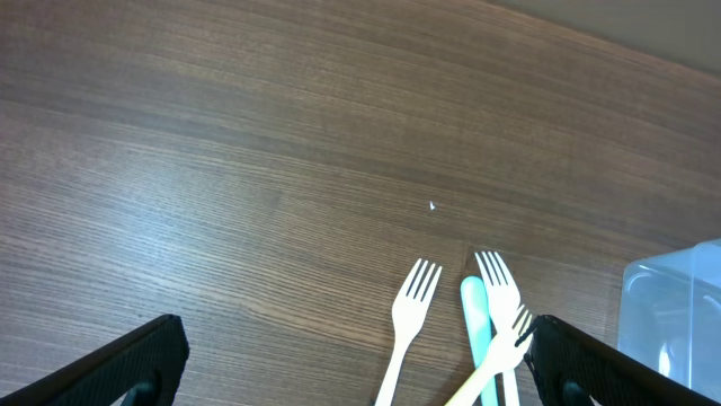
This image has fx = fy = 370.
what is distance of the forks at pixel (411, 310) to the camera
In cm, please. It's about 28.6 centimeters away.
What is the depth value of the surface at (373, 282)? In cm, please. Looks like 29.2 centimeters.
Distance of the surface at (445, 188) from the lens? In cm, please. The camera is 32.8 centimeters from the surface at (445, 188).
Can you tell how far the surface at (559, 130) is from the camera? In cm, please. Roughly 36.6 centimeters from the viewpoint.
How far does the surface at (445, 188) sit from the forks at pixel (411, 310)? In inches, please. Roughly 4.4 inches.
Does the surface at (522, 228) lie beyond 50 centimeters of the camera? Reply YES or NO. NO
